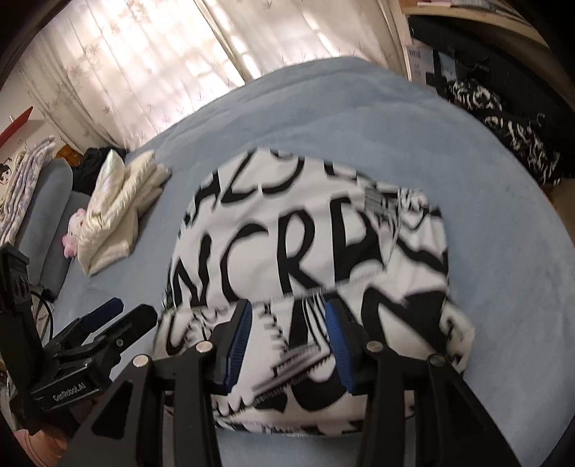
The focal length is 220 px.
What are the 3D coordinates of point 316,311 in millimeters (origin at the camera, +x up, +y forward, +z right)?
(-50, 171, 23)

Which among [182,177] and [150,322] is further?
[182,177]

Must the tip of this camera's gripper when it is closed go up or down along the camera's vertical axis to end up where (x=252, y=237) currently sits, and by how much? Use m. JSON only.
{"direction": "up", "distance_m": 0.047}

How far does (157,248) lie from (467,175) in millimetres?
517

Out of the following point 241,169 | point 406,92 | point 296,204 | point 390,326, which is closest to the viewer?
point 390,326

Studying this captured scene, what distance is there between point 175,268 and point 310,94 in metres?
0.556

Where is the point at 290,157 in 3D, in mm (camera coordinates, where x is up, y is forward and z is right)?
(106, 241, 3)

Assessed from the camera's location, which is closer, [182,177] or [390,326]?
[390,326]

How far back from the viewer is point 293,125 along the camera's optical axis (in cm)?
42.8

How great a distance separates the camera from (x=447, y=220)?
0.636ft

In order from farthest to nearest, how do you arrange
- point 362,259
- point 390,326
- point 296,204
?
point 296,204 → point 362,259 → point 390,326

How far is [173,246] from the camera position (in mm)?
349

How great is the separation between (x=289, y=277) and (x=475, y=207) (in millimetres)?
228

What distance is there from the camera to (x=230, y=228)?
0.223m

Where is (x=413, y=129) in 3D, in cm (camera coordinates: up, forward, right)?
(20.2, 29.2, 21.3)

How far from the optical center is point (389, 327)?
145mm

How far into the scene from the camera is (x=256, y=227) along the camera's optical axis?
0.695 feet

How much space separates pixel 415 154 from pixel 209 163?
1.366 feet

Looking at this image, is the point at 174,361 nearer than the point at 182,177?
Yes

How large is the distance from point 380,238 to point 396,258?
0.078 feet

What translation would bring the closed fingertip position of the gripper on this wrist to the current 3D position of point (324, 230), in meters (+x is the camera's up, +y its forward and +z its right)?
(0.052, 0.057, 0.030)

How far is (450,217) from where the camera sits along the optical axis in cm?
19.4

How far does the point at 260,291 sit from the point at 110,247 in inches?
16.10

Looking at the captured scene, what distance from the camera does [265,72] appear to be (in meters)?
0.894

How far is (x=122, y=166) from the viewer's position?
41.2 centimetres

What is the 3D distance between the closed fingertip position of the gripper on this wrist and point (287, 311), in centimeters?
5.1

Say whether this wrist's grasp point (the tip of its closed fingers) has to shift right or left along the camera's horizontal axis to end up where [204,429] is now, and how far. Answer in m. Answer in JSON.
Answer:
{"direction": "left", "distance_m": 0.023}
